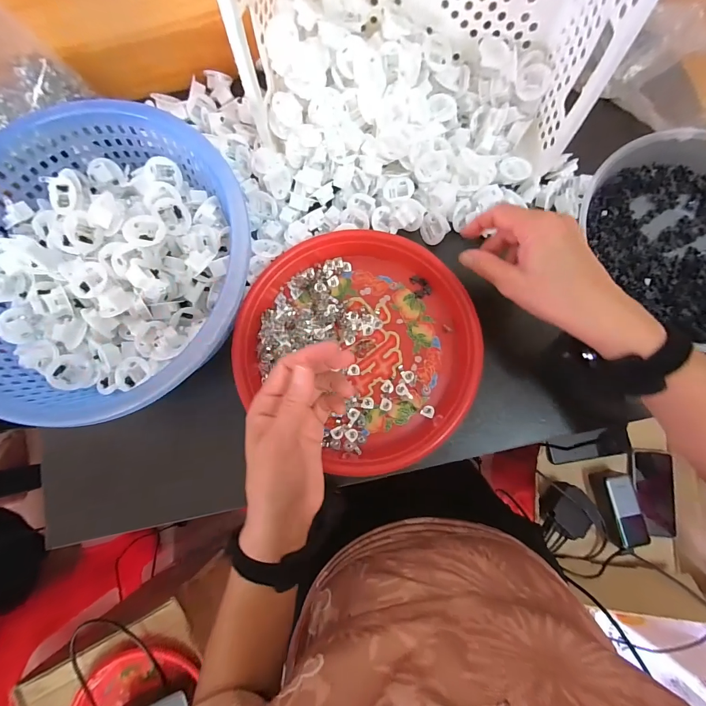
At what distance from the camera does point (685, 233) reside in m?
0.37

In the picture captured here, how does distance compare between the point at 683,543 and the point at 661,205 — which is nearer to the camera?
the point at 661,205

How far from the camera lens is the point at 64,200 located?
1.083 ft

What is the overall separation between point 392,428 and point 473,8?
420mm

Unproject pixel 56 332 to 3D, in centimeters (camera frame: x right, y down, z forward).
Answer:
(-26.9, -1.9, 31.4)

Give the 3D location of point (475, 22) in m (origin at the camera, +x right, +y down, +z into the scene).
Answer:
(0.123, -0.332, 0.347)

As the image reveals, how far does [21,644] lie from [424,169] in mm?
1051

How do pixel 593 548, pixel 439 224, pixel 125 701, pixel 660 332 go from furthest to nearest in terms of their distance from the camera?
pixel 593 548
pixel 125 701
pixel 439 224
pixel 660 332

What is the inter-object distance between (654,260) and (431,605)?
409 millimetres

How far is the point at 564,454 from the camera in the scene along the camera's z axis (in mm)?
701

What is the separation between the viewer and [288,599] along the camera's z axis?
0.31 meters

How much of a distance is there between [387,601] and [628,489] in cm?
59.2

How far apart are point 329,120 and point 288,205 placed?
0.307 ft

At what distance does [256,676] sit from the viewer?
0.29 metres

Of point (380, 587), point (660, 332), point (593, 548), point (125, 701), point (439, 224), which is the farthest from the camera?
point (593, 548)

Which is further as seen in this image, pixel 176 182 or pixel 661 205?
pixel 661 205

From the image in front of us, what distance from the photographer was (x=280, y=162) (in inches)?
14.52

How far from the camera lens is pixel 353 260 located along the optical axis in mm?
384

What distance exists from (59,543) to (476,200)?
556 millimetres

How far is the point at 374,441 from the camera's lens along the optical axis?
0.35 m

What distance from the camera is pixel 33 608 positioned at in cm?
68.3

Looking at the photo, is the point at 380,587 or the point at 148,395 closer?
the point at 148,395

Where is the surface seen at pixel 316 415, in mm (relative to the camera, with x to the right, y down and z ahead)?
(-32, 54, 299)
